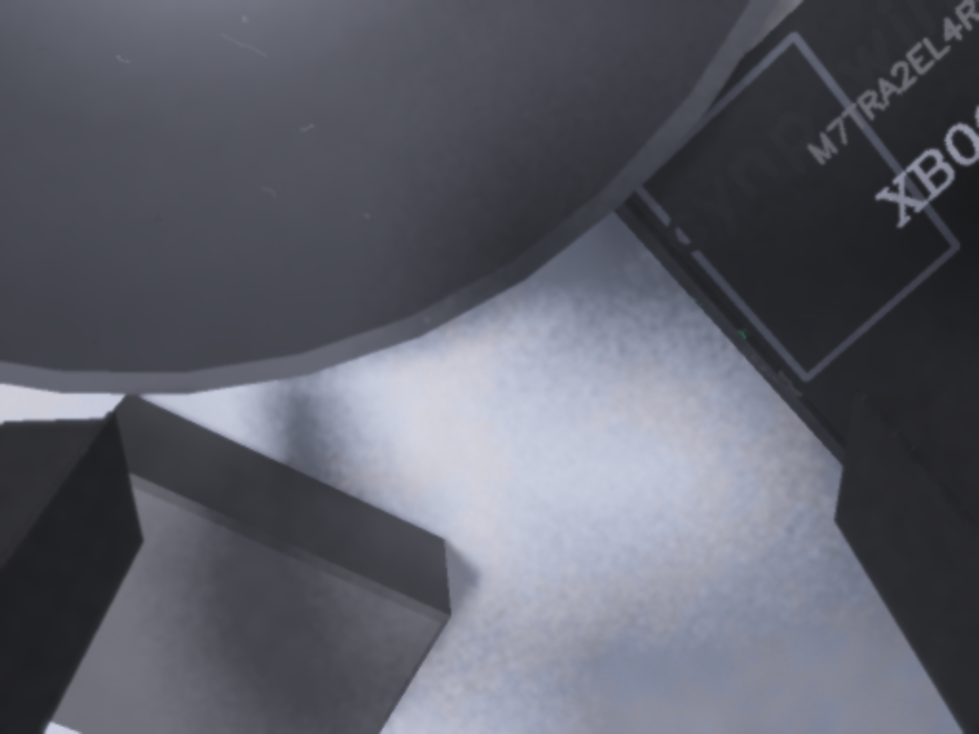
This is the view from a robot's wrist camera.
Question: Q: in the tool frame, how should the end effector translate to align with the block (cm)? Return JSON. Use signs: + is right and down.
Answer: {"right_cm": -3.9, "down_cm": 4.6}

Question: In this wrist-cam shot, is the point at (949, 266) on the left or the right side of the fingers? Return JSON.
Answer: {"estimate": "right"}

Question: Is the point at (949, 266) still farther away than 2.2 centimeters along the line the tool tip is pointing? Return JSON.
Answer: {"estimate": true}

Question: Does the point at (597, 648) appear on the left or right relative to the tool tip? Return JSON.
Answer: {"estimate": "right"}

Question: How far is it, along the gripper's heading, from the fingertips to the point at (597, 648) (cm)? Return JSON.
Answer: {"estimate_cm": 6.4}

Question: How far must the end effector move forward until its tips are level with the block (cm)? Return JSON.
Answer: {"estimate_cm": 3.4}

Question: The point at (664, 582) is the target. How far do I shift sideways and vertically to align (cm)? Return JSON. Positive means right and down.
Answer: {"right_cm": 3.9, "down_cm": 7.1}

Question: what is distance of the point at (664, 582) to the camera
Report lengths in cm. Return JSON.
Answer: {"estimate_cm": 19.9}

